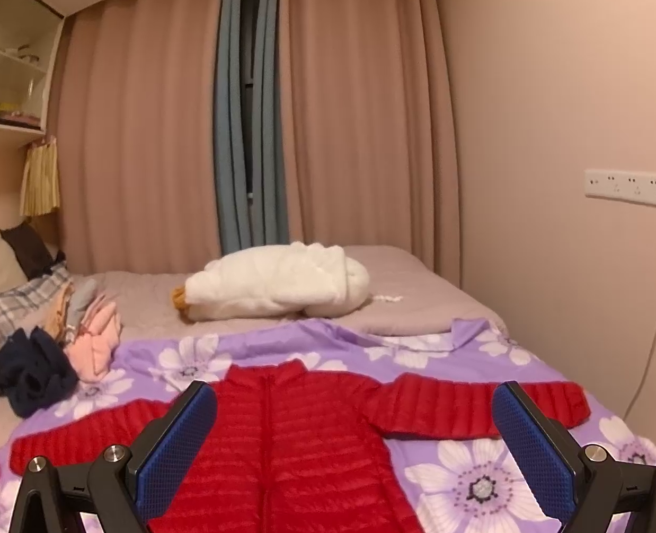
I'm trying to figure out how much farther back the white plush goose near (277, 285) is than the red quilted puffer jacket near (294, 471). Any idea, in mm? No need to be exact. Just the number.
485
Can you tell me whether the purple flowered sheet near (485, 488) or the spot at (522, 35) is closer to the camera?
purple flowered sheet near (485, 488)
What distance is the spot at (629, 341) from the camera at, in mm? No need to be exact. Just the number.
630
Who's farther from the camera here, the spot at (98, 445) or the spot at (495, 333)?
spot at (495, 333)
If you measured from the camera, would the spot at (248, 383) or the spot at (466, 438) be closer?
spot at (466, 438)
